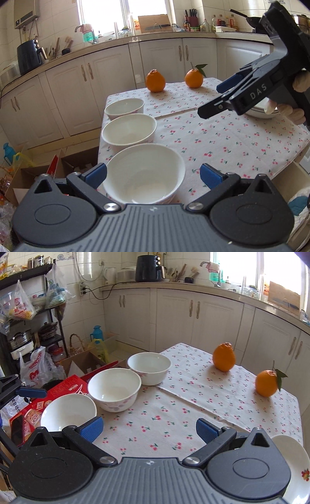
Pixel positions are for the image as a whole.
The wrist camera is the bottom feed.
Say how much deeper the spot at (181, 440) sits than the spot at (61, 477).
A) 14.7 cm
B) 30.1 cm
C) 21.1 cm
D) 10.3 cm
-> C) 21.1 cm
40 cm: is the spot at (114, 408) farther than that from the camera?
A) Yes
B) No
-> B) No
Tell me the distance between the spot at (142, 390) and the spot at (235, 295).
A) 90.4 cm
B) 734.6 cm
C) 365.4 cm
D) 181.8 cm
-> A) 90.4 cm
Camera-to-spot at (121, 312) range?
A) 149.1 cm
B) 102.6 cm
-> A) 149.1 cm
Now find how far the spot at (216, 270) is from the spot at (114, 408).
A) 222.9 cm
B) 346.9 cm
C) 143.3 cm
D) 539.7 cm
-> C) 143.3 cm
From this vantage point, how far off is the spot at (142, 390)?
A) 23.4 cm
B) 53.3 cm
C) 35.3 cm
D) 80.3 cm
-> C) 35.3 cm
